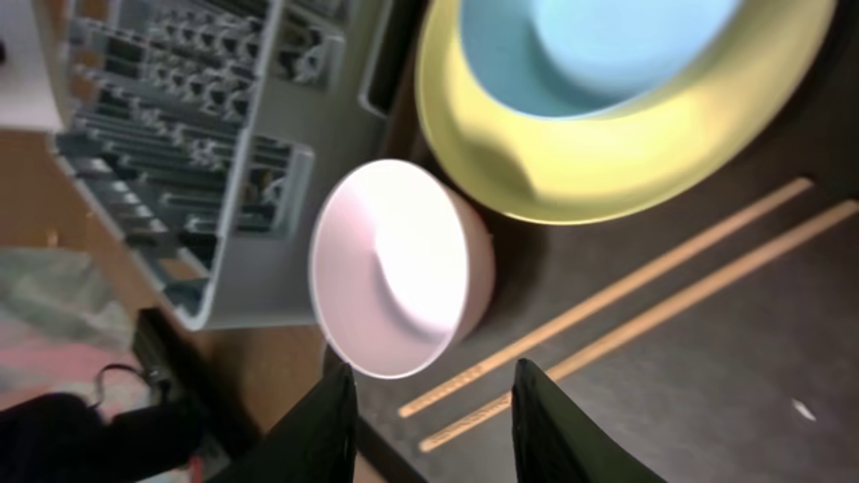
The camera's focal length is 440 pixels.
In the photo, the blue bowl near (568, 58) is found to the right of the gripper.
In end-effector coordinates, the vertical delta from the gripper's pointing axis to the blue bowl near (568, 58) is 2.5 inches up.
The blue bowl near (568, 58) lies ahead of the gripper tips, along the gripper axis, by 6.7 inches.
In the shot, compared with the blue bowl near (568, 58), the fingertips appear lower.
